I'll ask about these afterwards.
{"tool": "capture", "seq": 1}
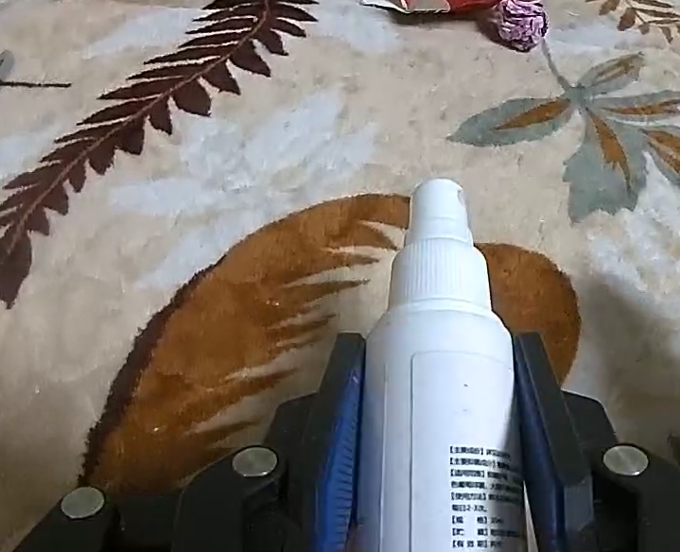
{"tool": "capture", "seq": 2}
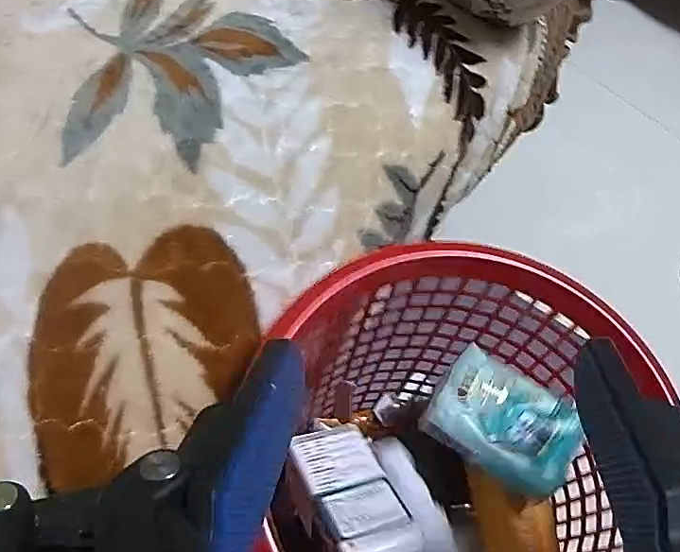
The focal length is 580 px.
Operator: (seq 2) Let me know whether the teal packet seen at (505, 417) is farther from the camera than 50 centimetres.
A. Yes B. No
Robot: B.
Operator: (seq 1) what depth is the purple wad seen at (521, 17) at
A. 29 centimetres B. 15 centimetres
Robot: A.
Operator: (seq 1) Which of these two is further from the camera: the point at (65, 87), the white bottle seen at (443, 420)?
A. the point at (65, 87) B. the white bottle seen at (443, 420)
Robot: A.
